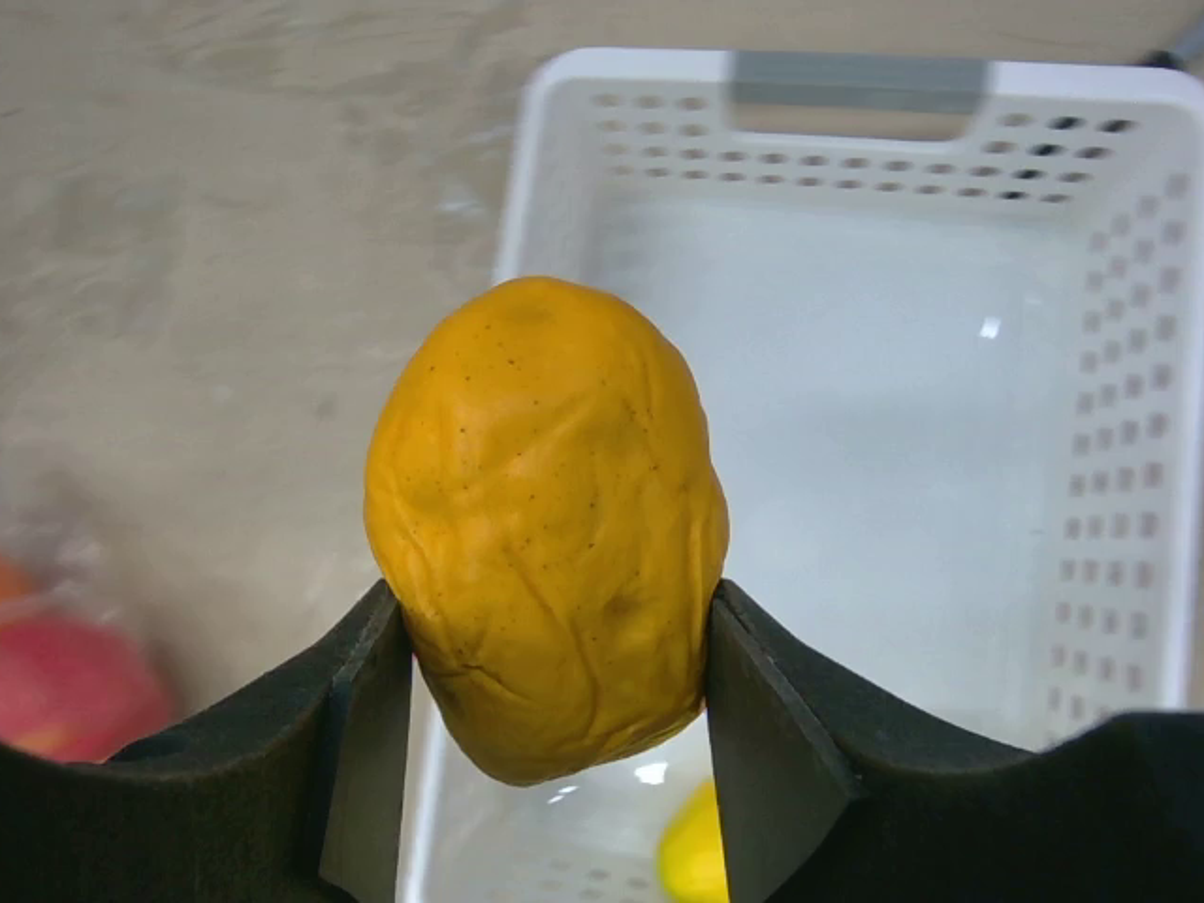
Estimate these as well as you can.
Jaw opening for the yellow toy fruit at [544, 499]? Answer in mm. No need to be exact. 56 millimetres
Judging from the image, how far is the white basket at [932, 301] from the yellow toy fruit at [544, 499]? Answer in mm. No need to be exact. 255 millimetres
depth from camera for the yellow toy fruit at [544, 499]
Answer in mm. No need to be exact. 122 millimetres
